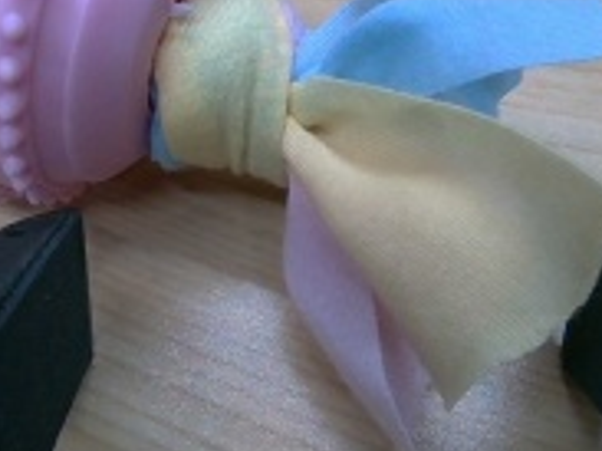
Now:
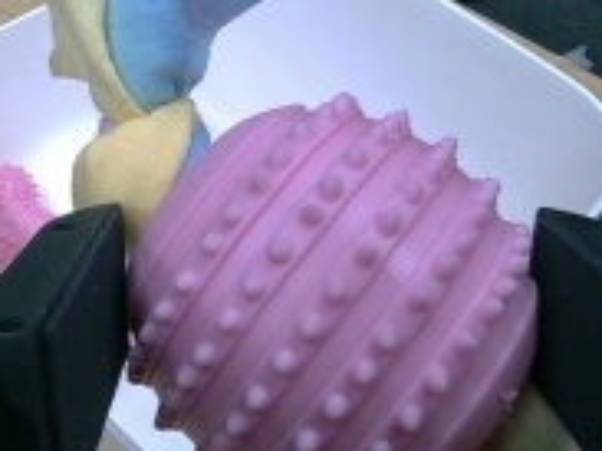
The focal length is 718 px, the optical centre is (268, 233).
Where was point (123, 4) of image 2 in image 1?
out of view
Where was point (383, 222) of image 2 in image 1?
moved
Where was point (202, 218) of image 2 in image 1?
moved
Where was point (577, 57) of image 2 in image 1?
out of view
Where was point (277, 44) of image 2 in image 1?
out of view
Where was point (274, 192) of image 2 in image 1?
moved
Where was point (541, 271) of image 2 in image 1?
on the gripper
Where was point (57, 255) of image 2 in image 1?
on the gripper
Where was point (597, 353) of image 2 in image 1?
on the gripper
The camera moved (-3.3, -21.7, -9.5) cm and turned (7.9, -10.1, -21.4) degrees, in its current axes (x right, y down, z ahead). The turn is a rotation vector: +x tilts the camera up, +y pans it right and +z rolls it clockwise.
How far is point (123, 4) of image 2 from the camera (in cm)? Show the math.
Same point in image 1: out of view, so can't triangulate
Depth ≈ 8.9 cm
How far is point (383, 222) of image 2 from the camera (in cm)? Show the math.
Same point in image 1: it moved, so can't triangulate
Depth ≈ 7.4 cm
